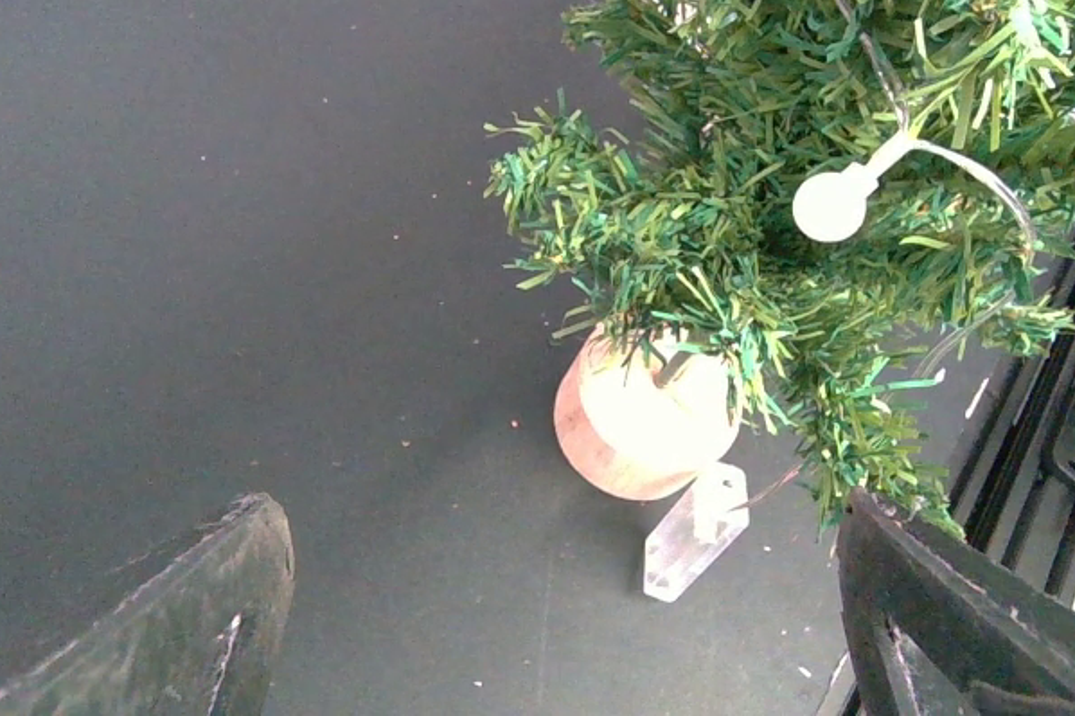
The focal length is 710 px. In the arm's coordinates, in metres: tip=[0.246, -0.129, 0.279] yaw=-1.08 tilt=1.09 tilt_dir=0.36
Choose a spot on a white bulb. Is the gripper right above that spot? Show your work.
White bulb: at (827, 207)
Where the gripper would land: (419, 711)
Offset right in the image ≈ 0.060 m
Offset up in the image ≈ 0.078 m
Image right, in the arm's axes = (cos(yaw), sin(yaw)) = (cos(-1.08), sin(-1.08)) = (0.471, -0.882)
Image up, in the arm's axes = (-sin(yaw), cos(yaw)) = (0.882, 0.471)
Move = offset right * image right + offset up * image up = 0.060 * (0.471, -0.882) + 0.078 * (0.882, 0.471) = (0.097, -0.016) m
Goal = tip + move = (0.246, -0.129) + (0.097, -0.016) = (0.343, -0.145) m
Distance to move = sqrt(0.097^2 + (-0.016)^2) = 0.098 m
Lined up (within 0.02 m)? 0.098 >= 0.02, so no
